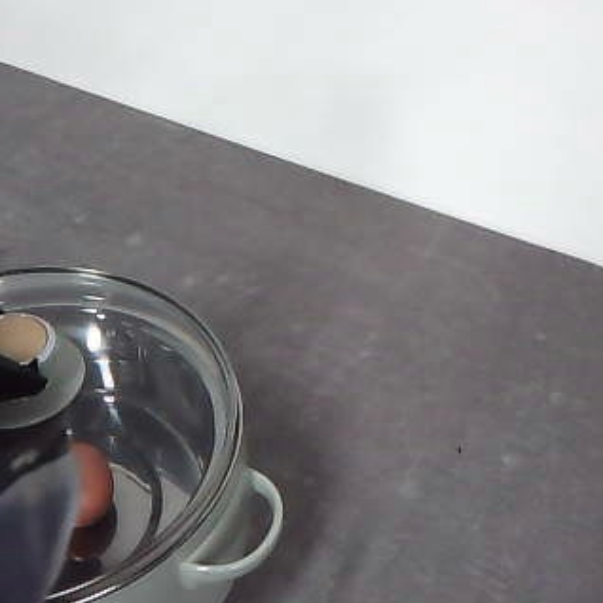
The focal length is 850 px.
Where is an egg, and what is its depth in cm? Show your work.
Pixel: (95, 475)
Edge pixels: (91, 443), (94, 521)
Span in the image = sqrt((94 - 91)^2 + (521 - 443)^2) = 78 px
Actual span: about 4.6 cm
Distance from the camera = focal length * actual span / span in the image = 850 * 4.6 / 78 = 50.1 cm
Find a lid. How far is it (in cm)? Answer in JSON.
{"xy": [158, 401], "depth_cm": 58.0}
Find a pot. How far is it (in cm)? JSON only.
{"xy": [150, 571], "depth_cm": 43.6}
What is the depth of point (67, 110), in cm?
98.1
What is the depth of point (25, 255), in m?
0.793
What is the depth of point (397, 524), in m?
0.625
